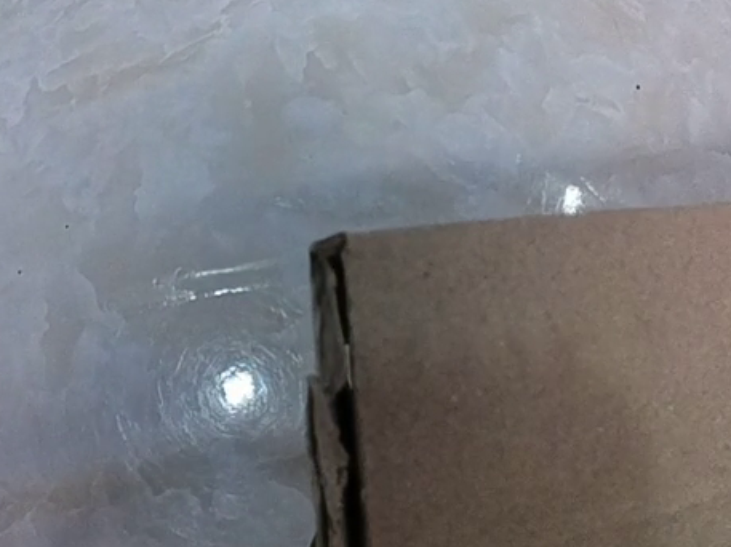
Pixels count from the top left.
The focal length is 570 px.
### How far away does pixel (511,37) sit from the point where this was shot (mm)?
202 millimeters

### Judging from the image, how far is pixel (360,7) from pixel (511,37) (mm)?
60 millimeters

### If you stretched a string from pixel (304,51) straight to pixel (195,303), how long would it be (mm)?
99 millimeters

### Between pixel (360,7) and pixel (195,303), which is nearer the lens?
pixel (195,303)

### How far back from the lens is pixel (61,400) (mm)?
149 millimeters

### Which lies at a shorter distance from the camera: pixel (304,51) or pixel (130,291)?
pixel (130,291)

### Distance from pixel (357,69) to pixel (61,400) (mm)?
148 millimeters

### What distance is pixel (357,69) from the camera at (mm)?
192 millimeters

